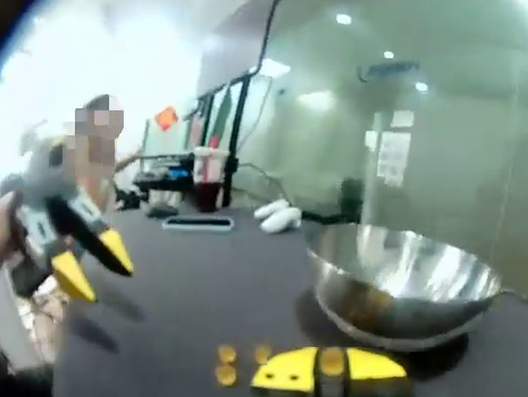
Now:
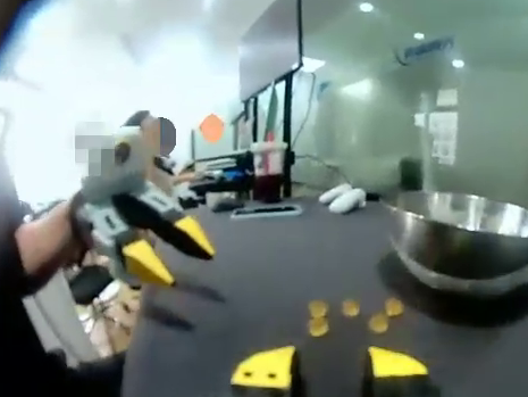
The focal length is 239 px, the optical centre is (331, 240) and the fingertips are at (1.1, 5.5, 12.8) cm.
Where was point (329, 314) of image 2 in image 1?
[237, 361]
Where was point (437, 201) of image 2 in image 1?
[368, 239]
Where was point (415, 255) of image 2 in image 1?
[331, 306]
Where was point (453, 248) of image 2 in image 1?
[370, 309]
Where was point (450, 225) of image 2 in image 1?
[369, 286]
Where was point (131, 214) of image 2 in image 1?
[61, 221]
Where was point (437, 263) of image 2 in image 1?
[354, 318]
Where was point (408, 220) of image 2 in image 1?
[326, 271]
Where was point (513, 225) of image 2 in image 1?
[450, 272]
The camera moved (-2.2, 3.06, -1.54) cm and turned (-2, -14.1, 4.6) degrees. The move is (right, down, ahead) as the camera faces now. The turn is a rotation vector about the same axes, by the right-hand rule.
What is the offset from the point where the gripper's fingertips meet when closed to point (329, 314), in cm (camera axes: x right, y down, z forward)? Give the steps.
Match in image 1: (237, 361)
Lens distortion: too large to triangulate
Estimated depth ≈ 20.2 cm
Right of the camera ≈ -0.2 cm
Down from the camera ≈ 6.5 cm
From the fingertips = (right, down, depth) - fingertips = (-0.2, 6.5, 20.2) - (1.1, 5.5, 12.8) = (-1.3, 1.0, 7.4) cm
Between the fingers? no
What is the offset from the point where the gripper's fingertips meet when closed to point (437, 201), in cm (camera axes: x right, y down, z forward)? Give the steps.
Match in image 1: (368, 239)
Lens distortion: too large to triangulate
Estimated depth ≈ 30.3 cm
Right of the camera ≈ 14.6 cm
Down from the camera ≈ -5.2 cm
From the fingertips = (right, down, depth) - fingertips = (14.6, -5.2, 30.3) - (1.1, 5.5, 12.8) = (13.5, -10.7, 17.5) cm
Between the fingers? no
